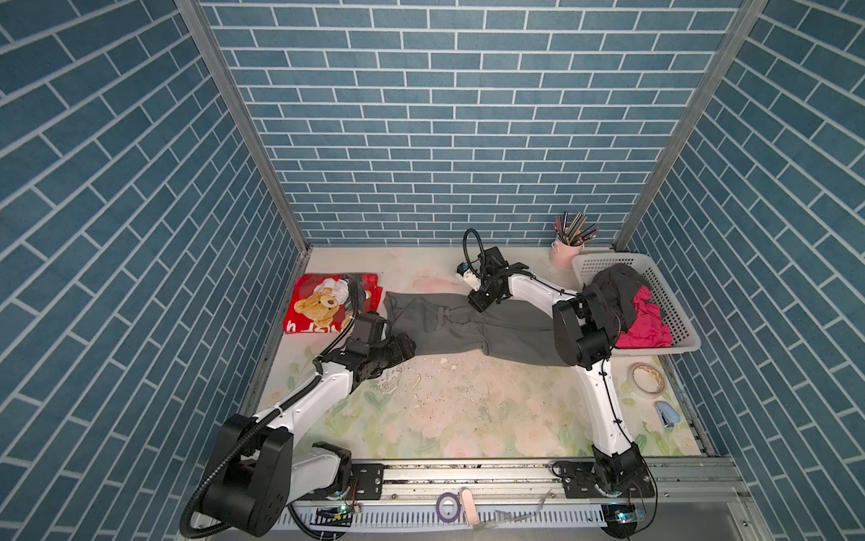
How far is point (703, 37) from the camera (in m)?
0.768
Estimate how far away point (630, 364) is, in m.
0.934
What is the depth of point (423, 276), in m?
1.147
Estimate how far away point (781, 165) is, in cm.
66.0
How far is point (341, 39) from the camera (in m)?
0.765
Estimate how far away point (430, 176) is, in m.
1.051
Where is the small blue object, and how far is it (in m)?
(668, 416), 0.825 m
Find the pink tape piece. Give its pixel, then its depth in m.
(469, 503), 0.699 m
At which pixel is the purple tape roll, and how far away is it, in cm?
(447, 494), 74.1 cm
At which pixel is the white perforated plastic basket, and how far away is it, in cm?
(685, 338), 91.4 cm
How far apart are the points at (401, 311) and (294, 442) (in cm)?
60.9
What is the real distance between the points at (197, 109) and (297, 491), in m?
0.823
